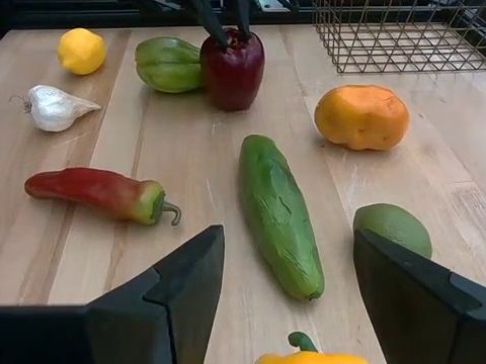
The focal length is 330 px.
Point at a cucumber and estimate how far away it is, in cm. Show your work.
Pixel: (274, 208)
Edge pixels: (248, 226), (306, 210)
Size in the image = sqrt((306 - 248)**2 + (226 - 210)**2) = 60 px
Real size ~ 4.8 cm
Depth = focal length * real size / size in the image = 330 * 4.8 / 60 = 26.4 cm
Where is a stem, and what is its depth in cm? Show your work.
Pixel: (299, 340)
Edge pixels: (289, 335), (315, 348)
Size in the image = sqrt((315 - 289)**2 + (348 - 335)**2) = 29 px
Real size ~ 1.7 cm
Depth = focal length * real size / size in the image = 330 * 1.7 / 29 = 19.3 cm
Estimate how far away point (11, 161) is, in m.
0.317
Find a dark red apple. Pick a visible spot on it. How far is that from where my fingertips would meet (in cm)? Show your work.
Where the fingertips would meet: at (295, 240), depth ~ 10.9 cm
Dark red apple: at (232, 64), depth ~ 32.8 cm
Forward = object depth - fingertip depth = 32.8 - 10.9 = 21.9 cm
Right of the fingertips ~ -4.1 cm
Down from the fingertips ~ -13.8 cm
Distance = sqrt(forward**2 + right**2 + down**2) = sqrt(21.9**2 + (-4.1)**2 + (-13.8)**2) = 26.2 cm
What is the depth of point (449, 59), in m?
0.484
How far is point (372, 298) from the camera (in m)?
0.092
